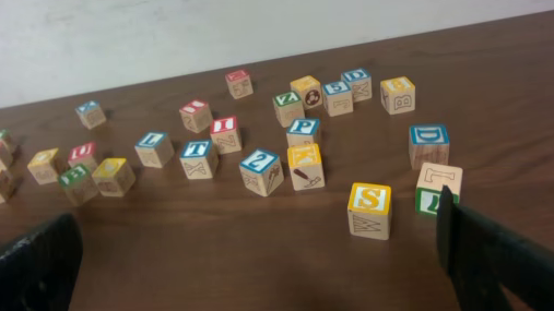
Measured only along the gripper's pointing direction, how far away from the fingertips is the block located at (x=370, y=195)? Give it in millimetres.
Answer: 151 mm
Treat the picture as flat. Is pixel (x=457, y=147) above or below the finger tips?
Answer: above
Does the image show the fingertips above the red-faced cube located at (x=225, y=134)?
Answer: no
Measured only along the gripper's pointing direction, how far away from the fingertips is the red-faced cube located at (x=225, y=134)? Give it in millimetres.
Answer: 283 mm
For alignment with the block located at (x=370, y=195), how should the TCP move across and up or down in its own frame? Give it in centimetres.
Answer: right by 9 cm, down by 10 cm
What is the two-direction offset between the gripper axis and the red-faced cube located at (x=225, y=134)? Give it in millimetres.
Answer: left by 34 mm, down by 117 mm
